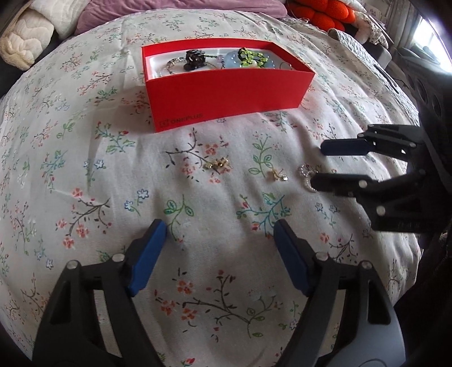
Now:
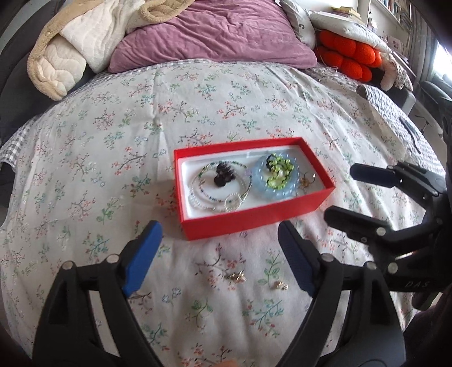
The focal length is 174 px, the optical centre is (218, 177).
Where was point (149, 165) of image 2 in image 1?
[115, 79]
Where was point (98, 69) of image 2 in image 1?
[65, 33]
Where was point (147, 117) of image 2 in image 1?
[115, 49]
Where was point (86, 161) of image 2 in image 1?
[51, 97]
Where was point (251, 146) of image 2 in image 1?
[221, 44]
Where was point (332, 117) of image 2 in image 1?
[303, 48]
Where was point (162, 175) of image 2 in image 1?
[128, 84]
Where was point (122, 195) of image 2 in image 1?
[85, 107]
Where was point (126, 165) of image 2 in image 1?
[92, 85]
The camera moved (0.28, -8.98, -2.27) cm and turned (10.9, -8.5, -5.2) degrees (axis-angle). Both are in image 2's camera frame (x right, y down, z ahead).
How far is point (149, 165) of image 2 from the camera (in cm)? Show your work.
Match in image 1: (115, 79)
Lens distortion: too large to triangulate
Depth ≈ 24.3 cm
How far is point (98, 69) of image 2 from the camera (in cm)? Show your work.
Match in image 1: (65, 33)
Lens distortion: too large to triangulate
Depth ≈ 44.8 cm
